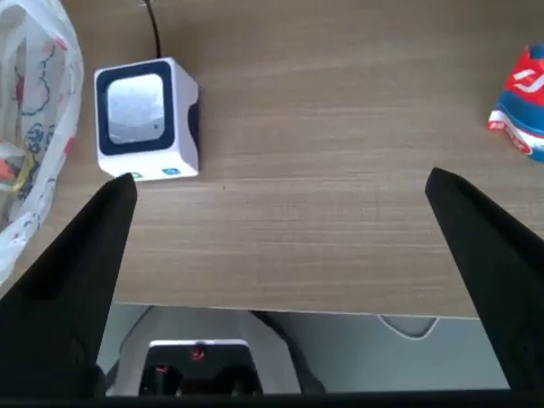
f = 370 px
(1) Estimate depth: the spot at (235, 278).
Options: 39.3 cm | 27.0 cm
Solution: 39.3 cm
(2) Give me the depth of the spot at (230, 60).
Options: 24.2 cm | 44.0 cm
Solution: 44.0 cm
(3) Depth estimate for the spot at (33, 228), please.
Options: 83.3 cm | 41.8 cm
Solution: 41.8 cm
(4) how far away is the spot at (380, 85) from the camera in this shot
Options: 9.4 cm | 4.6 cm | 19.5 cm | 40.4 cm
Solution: 40.4 cm
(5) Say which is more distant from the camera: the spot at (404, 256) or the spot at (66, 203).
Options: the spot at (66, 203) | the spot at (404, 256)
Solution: the spot at (66, 203)
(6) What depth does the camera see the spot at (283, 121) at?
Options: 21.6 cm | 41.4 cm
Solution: 41.4 cm
